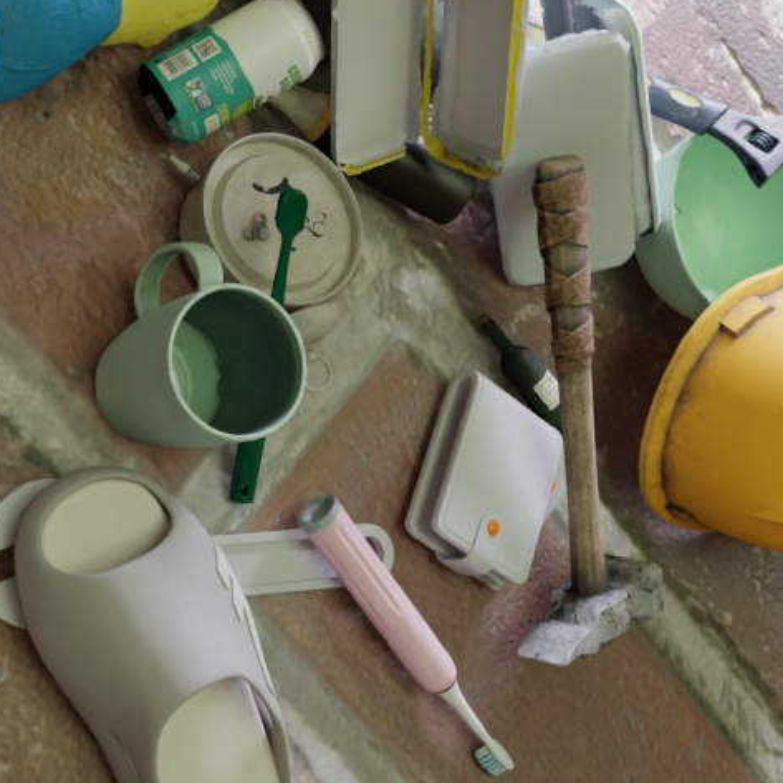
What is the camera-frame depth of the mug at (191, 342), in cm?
82.0
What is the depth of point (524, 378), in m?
0.994
